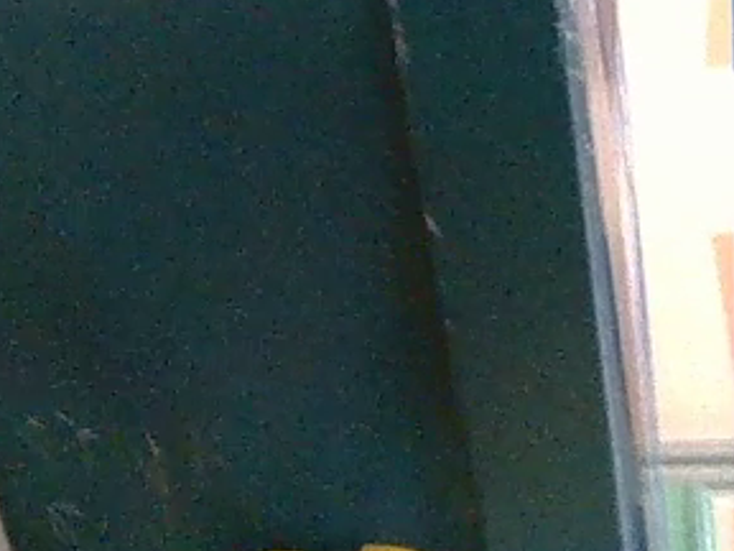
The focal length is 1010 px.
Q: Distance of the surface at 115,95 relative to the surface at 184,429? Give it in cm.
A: The distance is about 3.6cm.
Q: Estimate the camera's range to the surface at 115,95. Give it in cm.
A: 9.4cm.
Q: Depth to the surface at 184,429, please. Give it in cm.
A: That's 10.7cm.
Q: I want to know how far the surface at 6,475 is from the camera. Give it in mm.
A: Close to 117mm.
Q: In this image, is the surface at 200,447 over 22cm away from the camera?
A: No.
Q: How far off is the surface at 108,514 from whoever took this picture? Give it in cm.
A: Maybe 11.4cm.
